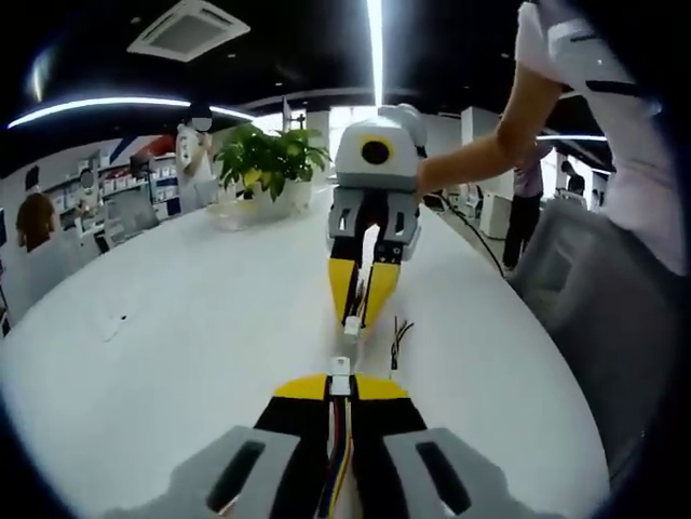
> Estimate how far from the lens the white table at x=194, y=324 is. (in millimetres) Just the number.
229
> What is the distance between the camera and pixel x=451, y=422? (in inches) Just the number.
5.1
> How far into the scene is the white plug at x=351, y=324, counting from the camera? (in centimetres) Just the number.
15.2
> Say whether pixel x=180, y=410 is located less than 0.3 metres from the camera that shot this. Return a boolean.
true
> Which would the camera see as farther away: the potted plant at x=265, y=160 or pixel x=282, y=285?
potted plant at x=265, y=160
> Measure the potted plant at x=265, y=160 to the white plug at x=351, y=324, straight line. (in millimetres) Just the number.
596
